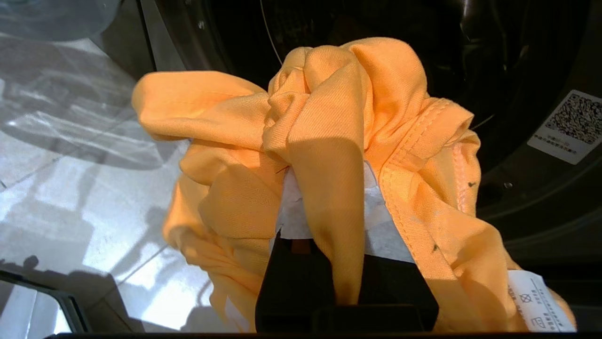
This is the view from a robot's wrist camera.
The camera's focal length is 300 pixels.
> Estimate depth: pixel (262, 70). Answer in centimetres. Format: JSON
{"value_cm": 53.2}
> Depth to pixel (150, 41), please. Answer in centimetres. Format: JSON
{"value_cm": 52.7}
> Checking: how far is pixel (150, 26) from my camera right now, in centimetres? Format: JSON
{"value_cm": 50.3}
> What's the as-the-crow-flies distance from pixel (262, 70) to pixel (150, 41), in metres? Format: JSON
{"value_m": 0.200}
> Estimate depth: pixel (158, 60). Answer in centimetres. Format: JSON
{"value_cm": 55.3}
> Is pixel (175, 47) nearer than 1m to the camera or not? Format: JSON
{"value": true}
